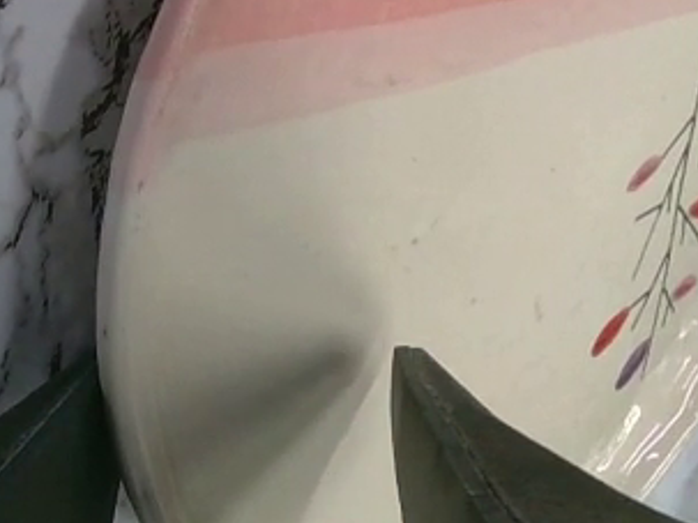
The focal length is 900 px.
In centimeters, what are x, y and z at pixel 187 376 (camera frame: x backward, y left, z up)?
(-14.9, 2.7, -1.9)

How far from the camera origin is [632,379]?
0.240m

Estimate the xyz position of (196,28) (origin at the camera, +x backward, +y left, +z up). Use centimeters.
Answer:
(-12.4, 2.1, 3.2)

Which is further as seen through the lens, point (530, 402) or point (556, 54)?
point (530, 402)

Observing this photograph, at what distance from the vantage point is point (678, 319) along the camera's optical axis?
24.3 cm

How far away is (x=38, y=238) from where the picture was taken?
13.4 cm

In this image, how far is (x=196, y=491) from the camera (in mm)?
158

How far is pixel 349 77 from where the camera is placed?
149mm

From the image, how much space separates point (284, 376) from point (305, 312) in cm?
1.3

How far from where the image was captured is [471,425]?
0.106m

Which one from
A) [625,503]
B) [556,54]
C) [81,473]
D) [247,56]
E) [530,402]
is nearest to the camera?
[625,503]

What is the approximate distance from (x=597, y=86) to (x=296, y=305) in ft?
0.260

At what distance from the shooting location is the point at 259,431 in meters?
0.165

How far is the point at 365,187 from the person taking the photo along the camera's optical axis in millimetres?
160

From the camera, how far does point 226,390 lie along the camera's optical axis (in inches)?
6.15

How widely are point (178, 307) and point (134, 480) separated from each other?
2.8 cm

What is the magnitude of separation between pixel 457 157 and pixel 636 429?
119mm

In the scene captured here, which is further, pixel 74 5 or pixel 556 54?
pixel 556 54

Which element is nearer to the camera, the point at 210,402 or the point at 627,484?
the point at 210,402

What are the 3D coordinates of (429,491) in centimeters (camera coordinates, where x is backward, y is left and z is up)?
(-10.6, -0.9, -2.7)

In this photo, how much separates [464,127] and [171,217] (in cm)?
6.2

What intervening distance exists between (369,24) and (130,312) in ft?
0.198

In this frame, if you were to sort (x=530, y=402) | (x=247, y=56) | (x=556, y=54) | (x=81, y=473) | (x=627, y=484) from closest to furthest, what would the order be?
1. (x=81, y=473)
2. (x=247, y=56)
3. (x=556, y=54)
4. (x=530, y=402)
5. (x=627, y=484)
